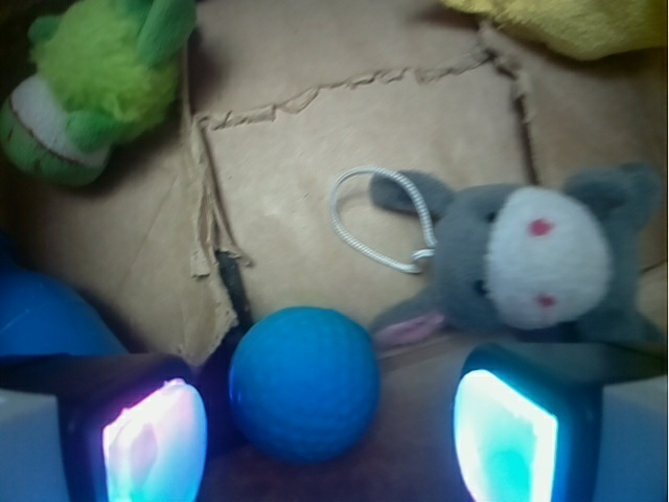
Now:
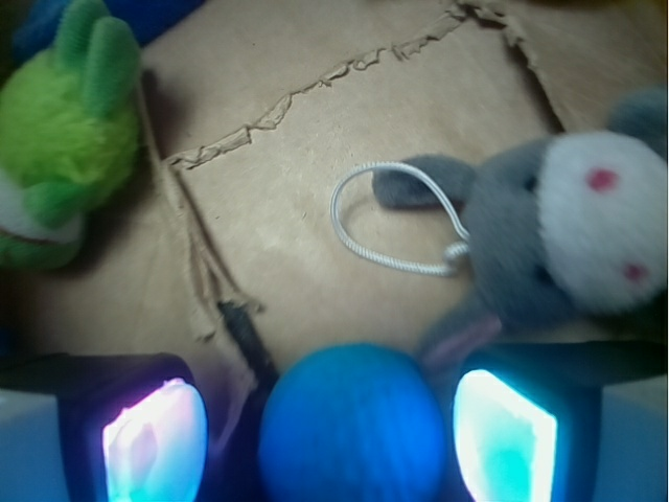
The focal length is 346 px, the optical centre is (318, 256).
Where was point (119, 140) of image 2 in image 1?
[162, 90]
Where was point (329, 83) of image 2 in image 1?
[354, 86]
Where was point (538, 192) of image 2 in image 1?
[494, 225]
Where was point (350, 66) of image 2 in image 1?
[376, 76]
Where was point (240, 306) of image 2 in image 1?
[234, 258]
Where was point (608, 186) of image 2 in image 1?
[544, 234]
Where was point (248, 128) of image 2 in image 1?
[274, 106]
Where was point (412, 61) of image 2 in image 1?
[429, 87]
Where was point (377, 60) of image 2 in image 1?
[400, 77]
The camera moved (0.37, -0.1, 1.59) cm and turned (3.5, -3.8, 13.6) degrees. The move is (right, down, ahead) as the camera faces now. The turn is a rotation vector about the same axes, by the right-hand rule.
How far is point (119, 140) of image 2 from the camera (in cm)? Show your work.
Match in image 1: (162, 90)
Lens distortion: too large to triangulate
Depth: about 8.7 cm
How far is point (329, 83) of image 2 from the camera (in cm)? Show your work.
Match in image 1: (354, 86)
Lens distortion: small
With the camera's turn undone = (354, 86) rotated by (-3.5, 3.8, -13.6) degrees = (338, 104)
Shift in y = 104 - 83 = 21 px
Pixels from centre = 104 - 256 = -152 px
Depth = (focal length * move down - pixels from centre * move ahead) / shift = (346 * (-0.1) - (-152) * 1.59) / 21 = (-34.6 - (-241.68)) / 21 = 207.08 / 21 = 9.9 cm
